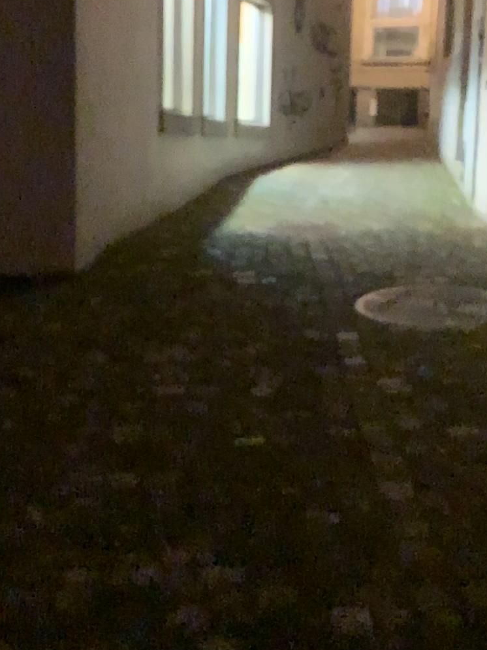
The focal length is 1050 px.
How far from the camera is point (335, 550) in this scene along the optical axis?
8.03 feet

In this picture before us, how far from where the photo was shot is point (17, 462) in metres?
2.99

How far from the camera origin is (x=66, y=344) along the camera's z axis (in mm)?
4099

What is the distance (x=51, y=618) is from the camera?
217cm

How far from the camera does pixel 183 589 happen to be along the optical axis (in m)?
2.28

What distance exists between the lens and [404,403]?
133 inches

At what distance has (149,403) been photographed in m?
3.44

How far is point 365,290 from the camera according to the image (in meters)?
4.80
